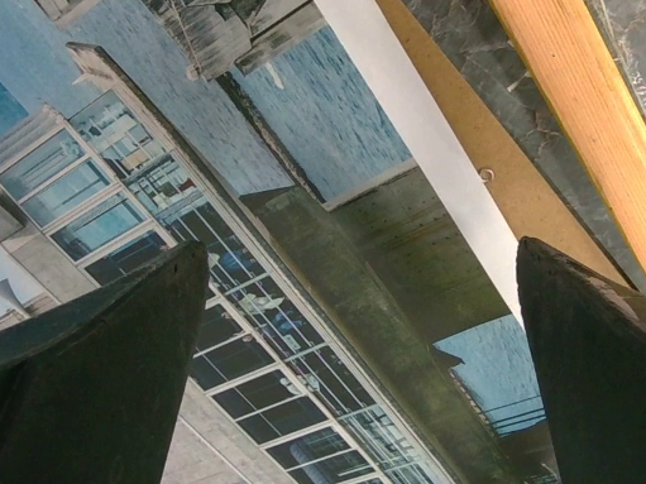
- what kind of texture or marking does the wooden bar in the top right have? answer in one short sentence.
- it has wood grain lines running along its length.
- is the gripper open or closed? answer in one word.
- open
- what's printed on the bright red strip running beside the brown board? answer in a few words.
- the strip is white, not red
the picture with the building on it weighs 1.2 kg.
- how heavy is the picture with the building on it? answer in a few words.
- 1.2 kg
- Please estimate the fingertips' distance from the brown backing board at pixel (527, 204).
- 5.6 cm.
